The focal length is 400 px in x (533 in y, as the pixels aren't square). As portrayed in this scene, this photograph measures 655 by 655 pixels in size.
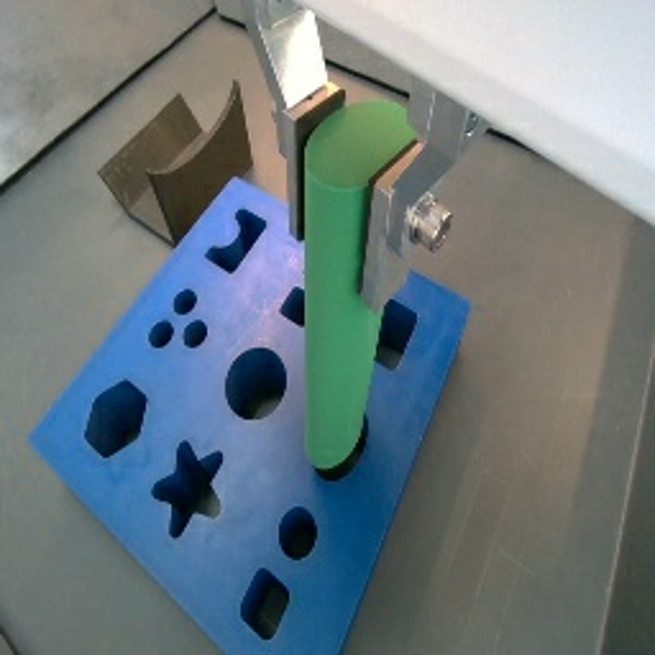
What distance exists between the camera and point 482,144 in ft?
1.47

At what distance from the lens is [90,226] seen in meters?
0.43

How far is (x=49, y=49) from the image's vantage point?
18.84 inches

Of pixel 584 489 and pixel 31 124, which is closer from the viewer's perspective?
pixel 584 489

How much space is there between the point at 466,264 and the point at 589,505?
0.18 meters

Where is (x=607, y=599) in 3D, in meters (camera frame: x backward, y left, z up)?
(-0.255, -0.185, -0.130)

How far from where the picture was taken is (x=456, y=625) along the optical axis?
25.3 cm

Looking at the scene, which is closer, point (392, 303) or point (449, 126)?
point (449, 126)

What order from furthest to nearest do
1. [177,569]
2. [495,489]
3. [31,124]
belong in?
[31,124] → [495,489] → [177,569]

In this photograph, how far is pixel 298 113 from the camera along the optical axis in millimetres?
128

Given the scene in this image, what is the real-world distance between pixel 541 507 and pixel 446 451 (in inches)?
2.73

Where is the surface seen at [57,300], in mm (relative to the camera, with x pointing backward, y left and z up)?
(-385, 255, 22)

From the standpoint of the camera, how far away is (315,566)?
22.7 cm

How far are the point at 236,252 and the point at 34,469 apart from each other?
206 mm

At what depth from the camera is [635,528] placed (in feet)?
0.87

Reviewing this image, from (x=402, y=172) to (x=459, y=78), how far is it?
0.128ft

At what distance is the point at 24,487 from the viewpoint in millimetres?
307

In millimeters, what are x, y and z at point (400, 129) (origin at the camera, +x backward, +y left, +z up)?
(-135, -27, 51)

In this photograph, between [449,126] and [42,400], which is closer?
[449,126]

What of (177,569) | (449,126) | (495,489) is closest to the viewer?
(449,126)

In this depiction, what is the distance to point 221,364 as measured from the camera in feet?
0.94

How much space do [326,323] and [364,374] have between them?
3.9 cm

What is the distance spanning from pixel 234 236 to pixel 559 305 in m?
0.29
